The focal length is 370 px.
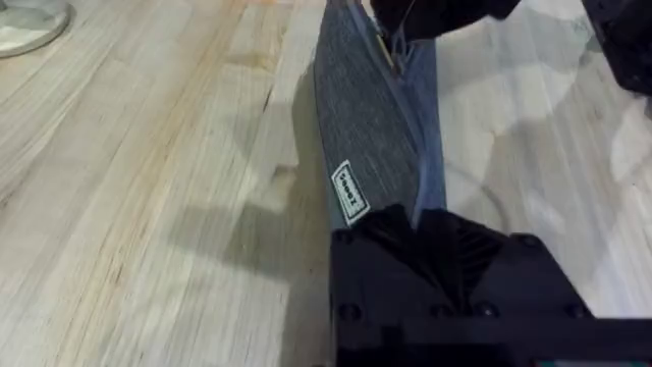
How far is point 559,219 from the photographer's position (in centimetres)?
31.0

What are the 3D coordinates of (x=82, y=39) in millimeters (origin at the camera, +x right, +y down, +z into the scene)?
(-205, -125, 315)

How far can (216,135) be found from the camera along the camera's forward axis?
0.29 m

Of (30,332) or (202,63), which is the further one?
(202,63)

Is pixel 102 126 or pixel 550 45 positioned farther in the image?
pixel 550 45

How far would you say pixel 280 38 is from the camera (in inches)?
14.23

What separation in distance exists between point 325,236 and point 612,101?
0.38 metres

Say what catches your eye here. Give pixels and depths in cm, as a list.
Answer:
- white label [346,191]: 23.8 cm

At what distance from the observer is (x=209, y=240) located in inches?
9.64

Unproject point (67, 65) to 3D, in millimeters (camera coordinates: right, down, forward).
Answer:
(-205, -97, 297)

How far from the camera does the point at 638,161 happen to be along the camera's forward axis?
36.6 cm

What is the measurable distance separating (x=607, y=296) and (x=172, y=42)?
16.21 inches

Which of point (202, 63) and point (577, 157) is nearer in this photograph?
point (202, 63)

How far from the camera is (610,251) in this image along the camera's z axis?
30.2 cm

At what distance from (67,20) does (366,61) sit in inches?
10.64

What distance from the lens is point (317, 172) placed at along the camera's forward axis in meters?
0.29

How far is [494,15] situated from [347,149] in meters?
0.11

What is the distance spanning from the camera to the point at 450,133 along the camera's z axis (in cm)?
33.9
